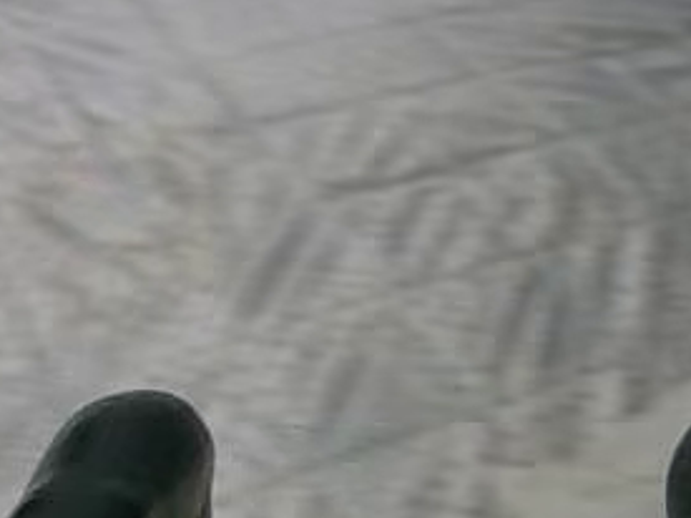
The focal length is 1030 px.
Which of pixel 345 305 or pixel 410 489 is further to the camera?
pixel 345 305

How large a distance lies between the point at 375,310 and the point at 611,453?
17.9 centimetres

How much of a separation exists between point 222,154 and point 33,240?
5.51 inches

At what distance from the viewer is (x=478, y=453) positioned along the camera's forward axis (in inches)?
19.61

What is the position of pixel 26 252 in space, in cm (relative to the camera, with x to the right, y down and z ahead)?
(-18.8, -0.2, 61.8)

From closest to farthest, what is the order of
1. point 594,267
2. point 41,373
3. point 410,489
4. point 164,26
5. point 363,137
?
point 410,489 → point 41,373 → point 594,267 → point 363,137 → point 164,26

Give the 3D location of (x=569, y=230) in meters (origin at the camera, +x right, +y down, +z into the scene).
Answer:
(0.140, -0.017, 0.643)

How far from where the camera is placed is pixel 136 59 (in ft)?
2.629

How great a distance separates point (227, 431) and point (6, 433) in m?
0.109

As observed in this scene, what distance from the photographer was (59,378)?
0.536 m

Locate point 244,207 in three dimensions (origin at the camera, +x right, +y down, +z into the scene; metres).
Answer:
(-0.062, -0.031, 0.655)

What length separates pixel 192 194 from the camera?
0.664 meters

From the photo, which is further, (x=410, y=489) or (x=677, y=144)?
(x=677, y=144)

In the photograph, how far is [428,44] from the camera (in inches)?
32.57

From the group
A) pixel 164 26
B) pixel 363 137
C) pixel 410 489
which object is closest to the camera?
pixel 410 489

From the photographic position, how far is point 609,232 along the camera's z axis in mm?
642

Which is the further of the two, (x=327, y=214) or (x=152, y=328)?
(x=327, y=214)

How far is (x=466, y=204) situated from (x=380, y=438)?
20.6 cm

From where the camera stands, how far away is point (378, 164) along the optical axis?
69.3cm

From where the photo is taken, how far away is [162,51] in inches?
31.84

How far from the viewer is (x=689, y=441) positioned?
0.344 ft

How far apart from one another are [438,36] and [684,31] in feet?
0.674

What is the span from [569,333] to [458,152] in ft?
0.609
